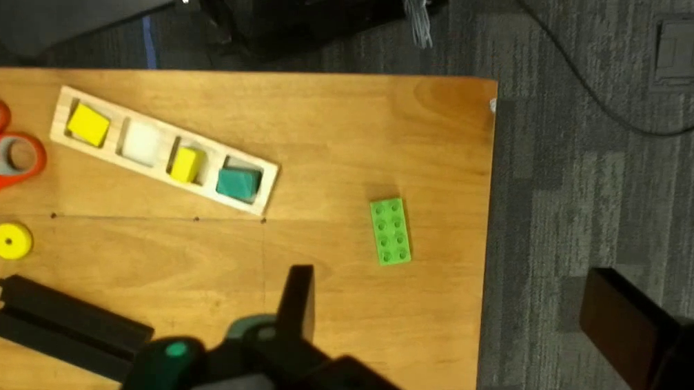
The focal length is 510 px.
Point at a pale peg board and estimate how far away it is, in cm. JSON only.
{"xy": [123, 116], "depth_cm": 49.1}
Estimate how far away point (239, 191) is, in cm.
48.7
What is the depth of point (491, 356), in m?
1.505
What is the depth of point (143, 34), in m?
1.307
